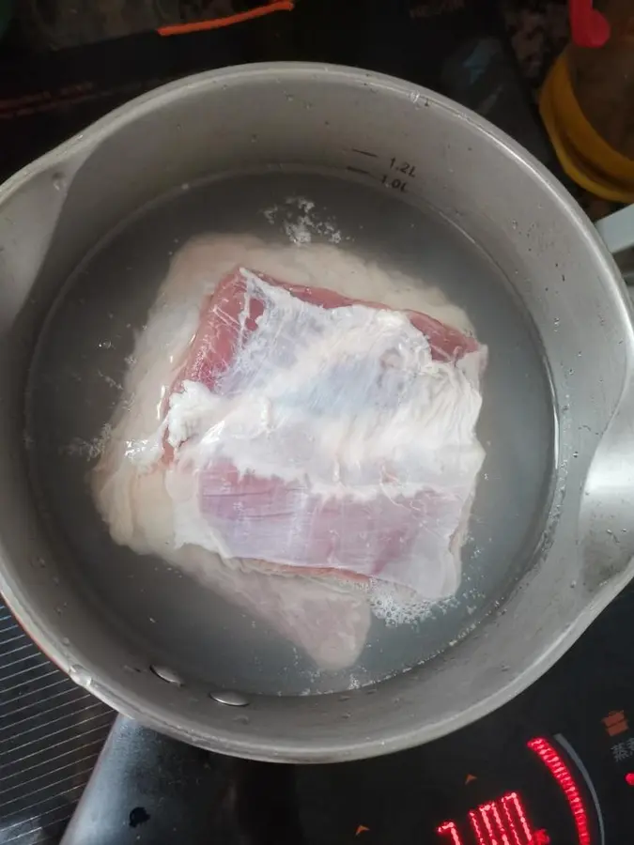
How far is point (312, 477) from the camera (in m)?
0.22
